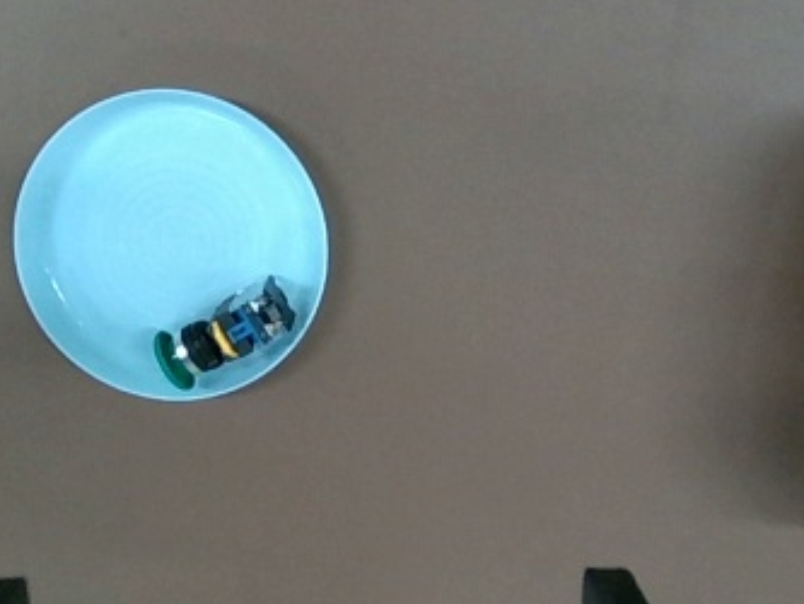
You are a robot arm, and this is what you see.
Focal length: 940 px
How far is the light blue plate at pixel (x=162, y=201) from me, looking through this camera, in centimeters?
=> 55.7
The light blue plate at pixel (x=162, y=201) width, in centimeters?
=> 18.6
